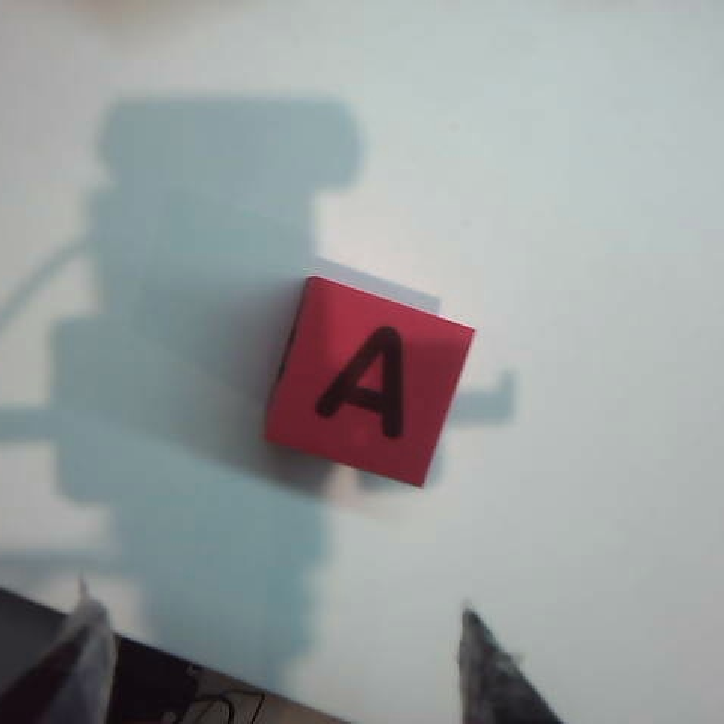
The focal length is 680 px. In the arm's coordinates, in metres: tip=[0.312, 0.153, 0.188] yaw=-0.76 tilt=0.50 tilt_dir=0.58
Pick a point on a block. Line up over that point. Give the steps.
Block: pixel (371, 368)
Spot straight below the gripper: (276, 431)
Offset right in the image: about 0.027 m
Offset up in the image: about 0.027 m
Image right, in the arm's axes = (cos(yaw), sin(yaw)) = (cos(-0.76), sin(-0.76)) = (0.725, -0.689)
Image up, in the arm's axes = (-sin(yaw), cos(yaw)) = (0.689, 0.725)
Move = offset right * image right + offset up * image up = 0.027 * (0.725, -0.689) + 0.027 * (0.689, 0.725) = (0.038, 0.001) m
New position = tip + move = (0.312, 0.153) + (0.038, 0.001) = (0.350, 0.154) m
Distance to move = sqrt(0.038^2 + 0.001^2) = 0.038 m
Lined up already (within 0.02 m)? 0.038 >= 0.02, so no
